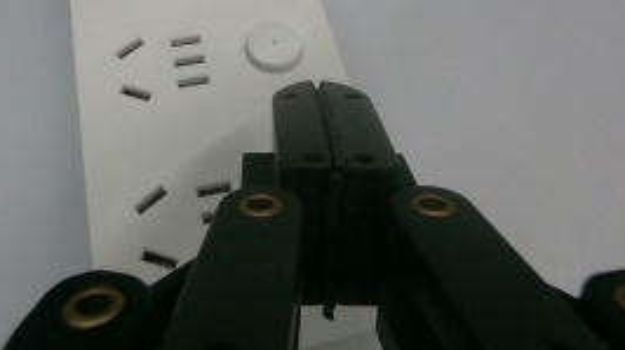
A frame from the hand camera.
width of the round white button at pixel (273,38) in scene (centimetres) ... 1.4
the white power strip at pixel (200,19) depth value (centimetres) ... 13.6
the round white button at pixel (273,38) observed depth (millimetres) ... 133
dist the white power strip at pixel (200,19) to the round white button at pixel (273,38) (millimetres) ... 21
